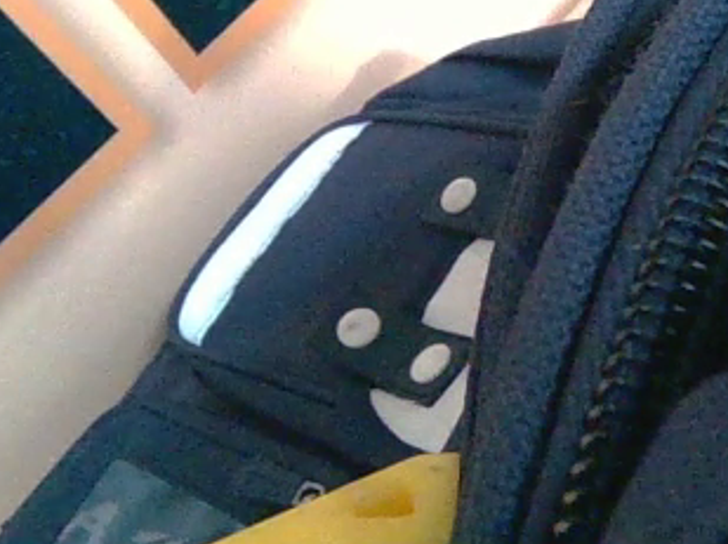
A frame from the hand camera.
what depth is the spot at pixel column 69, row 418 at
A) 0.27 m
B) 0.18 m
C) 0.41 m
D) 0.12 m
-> C) 0.41 m
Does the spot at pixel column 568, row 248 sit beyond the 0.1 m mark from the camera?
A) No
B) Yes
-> A) No
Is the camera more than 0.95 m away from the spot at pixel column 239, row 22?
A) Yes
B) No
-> B) No
